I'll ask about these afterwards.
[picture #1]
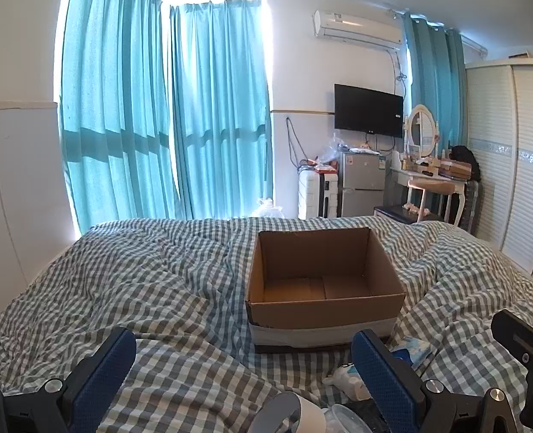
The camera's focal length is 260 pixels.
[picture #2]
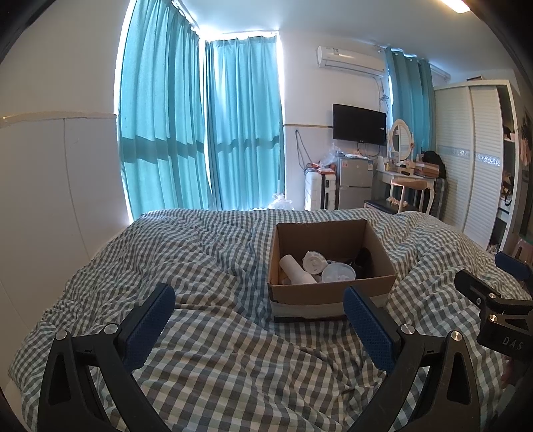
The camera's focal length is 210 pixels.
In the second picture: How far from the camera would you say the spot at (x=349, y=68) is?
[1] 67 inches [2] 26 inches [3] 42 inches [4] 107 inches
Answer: [1]
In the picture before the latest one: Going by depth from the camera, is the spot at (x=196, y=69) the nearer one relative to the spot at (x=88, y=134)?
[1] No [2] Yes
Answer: [1]
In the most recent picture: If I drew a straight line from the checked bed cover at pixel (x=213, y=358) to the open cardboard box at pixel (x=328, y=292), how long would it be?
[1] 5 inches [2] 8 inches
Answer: [2]
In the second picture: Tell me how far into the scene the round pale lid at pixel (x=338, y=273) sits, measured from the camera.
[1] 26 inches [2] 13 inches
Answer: [2]
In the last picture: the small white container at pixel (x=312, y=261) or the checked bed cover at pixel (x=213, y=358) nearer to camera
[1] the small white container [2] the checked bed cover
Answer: [2]
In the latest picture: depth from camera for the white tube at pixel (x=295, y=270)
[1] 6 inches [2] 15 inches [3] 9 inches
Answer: [2]
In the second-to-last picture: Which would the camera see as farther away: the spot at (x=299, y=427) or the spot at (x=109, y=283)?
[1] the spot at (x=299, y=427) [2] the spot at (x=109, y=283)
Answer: [2]
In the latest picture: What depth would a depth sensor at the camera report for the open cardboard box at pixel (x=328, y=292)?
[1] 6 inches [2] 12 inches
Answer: [2]
